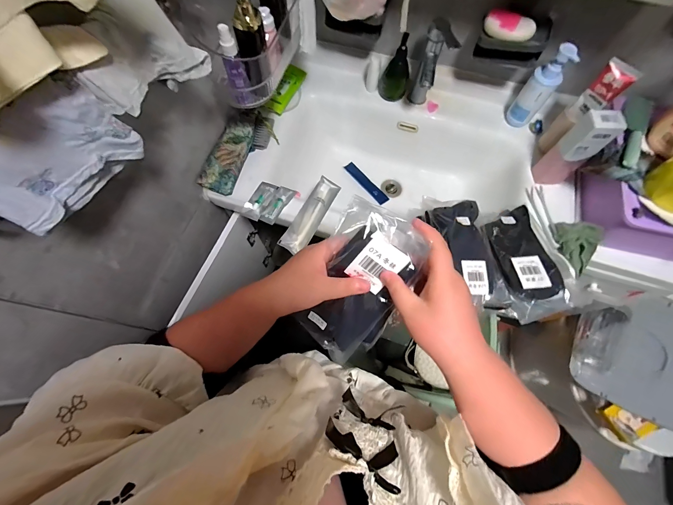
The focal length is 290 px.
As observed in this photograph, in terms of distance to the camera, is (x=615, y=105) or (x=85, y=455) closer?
(x=85, y=455)

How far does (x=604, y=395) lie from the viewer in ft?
2.535

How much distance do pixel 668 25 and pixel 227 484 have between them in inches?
37.93

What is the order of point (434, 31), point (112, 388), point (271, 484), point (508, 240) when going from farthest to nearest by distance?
point (434, 31) > point (508, 240) > point (112, 388) > point (271, 484)

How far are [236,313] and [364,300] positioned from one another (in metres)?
0.139

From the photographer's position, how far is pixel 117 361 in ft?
0.875

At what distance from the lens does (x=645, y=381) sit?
2.531 feet

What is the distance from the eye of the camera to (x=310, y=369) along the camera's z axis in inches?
9.99

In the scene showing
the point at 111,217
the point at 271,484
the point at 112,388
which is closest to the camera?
the point at 271,484

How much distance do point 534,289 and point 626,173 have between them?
0.311 m

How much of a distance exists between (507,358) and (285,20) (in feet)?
4.703

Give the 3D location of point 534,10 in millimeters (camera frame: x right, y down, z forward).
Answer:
(387, -474, 576)

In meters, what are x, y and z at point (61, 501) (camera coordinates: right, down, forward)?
(-0.143, 0.129, 0.153)

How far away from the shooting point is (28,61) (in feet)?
0.805

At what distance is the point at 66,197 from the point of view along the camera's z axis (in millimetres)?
320

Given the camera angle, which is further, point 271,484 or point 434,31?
point 434,31

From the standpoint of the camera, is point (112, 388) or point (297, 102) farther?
point (297, 102)

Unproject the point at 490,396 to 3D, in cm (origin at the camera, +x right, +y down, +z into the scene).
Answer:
(13.1, 12.4, 25.2)

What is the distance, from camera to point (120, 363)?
26.7cm

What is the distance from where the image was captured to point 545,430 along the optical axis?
245 mm

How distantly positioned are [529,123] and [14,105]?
91.6 cm

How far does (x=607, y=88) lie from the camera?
564 millimetres

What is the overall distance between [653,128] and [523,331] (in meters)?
0.915
